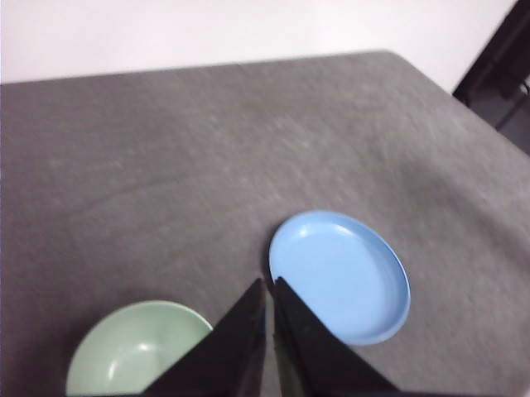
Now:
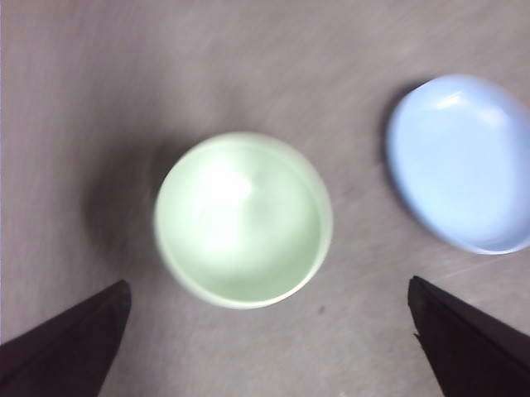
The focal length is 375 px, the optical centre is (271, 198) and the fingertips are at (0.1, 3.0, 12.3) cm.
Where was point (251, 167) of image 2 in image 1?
[153, 329]
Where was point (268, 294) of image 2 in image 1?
out of view
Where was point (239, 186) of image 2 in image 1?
[145, 348]
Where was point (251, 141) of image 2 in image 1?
[150, 307]
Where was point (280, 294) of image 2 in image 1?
out of view
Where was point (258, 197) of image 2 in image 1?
[164, 354]
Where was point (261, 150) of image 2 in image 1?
[159, 313]
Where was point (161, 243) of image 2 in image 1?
out of view
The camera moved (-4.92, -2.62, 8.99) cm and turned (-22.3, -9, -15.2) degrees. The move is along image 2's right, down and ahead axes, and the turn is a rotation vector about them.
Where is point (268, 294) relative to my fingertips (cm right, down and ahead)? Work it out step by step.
Match in image 1: out of view, so can't triangulate
Estimated depth: about 29.2 cm
Right of the camera = (x - centre x) * depth / focal length = (268 - 271) * 29.2 / 375 = -0.2 cm
Down from the camera = (y - centre y) * depth / focal length = (294 - 198) * 29.2 / 375 = 7.5 cm
Offset = (right, down, depth) - fingertips = (-0.2, 7.5, 29.2) - (0.1, 3.0, 12.3) = (-0.3, 4.5, 16.9) cm
Between the fingers? no
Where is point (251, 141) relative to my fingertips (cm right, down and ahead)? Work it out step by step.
Match in image 1: (150, 307)
Lens distortion: small
With the camera's turn undone = (150, 307) rotated by (22.3, 9, 15.2) degrees = (210, 132)
Parallax in x = 210 - 251 = -41 px
Pixels from centre = 210 - 271 = -61 px
Depth = (focal length * move right - pixels from centre * move ahead) / parallax = (375 * (-4.92) - (-61) * 8.99) / (-41) = (-1845 - (-548.39)) / (-41) = -1296.61 / (-41) = 31.6 cm
Right of the camera = (x - centre x) * depth / focal length = (251 - 271) * 31.6 / 375 = -1.7 cm
Down from the camera = (y - centre y) * depth / focal length = (141 - 198) * 31.6 / 375 = -4.8 cm
Offset = (right, down, depth) - fingertips = (-1.7, -4.8, 31.6) - (0.1, 3.0, 12.3) = (-1.8, -7.8, 19.3) cm
Between the fingers? no
